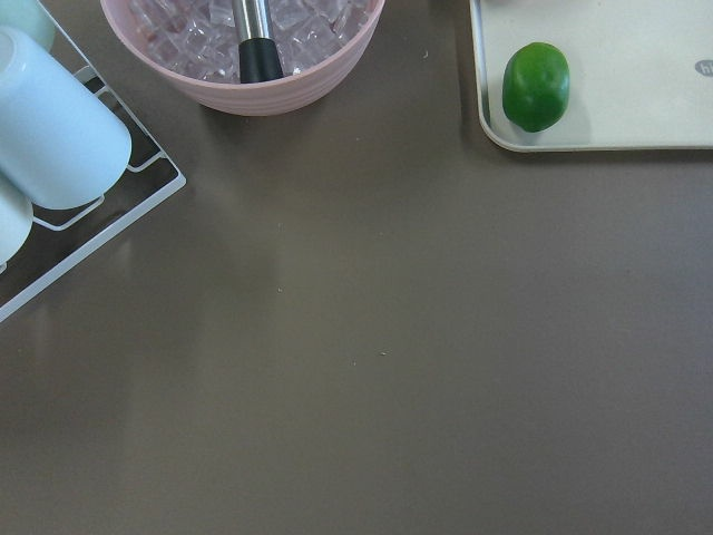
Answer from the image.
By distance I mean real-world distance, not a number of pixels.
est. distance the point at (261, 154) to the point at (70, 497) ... 0.28 m.
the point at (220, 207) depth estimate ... 0.41 m.
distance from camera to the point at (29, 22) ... 0.29 m.
